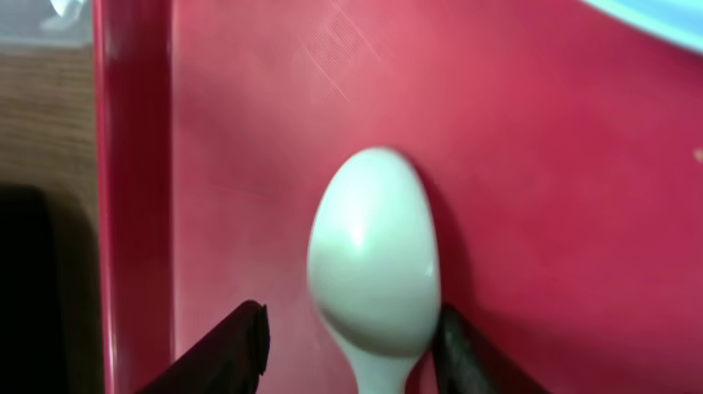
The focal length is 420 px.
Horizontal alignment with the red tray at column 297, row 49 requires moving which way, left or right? Should be left.
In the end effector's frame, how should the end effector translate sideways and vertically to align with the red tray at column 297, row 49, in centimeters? Move 1.3 centimeters left and 5.4 centimeters up.
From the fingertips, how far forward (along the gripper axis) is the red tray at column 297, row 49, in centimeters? 3.9 centimeters ahead.
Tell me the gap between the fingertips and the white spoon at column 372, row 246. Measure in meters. roughly 0.021 meters
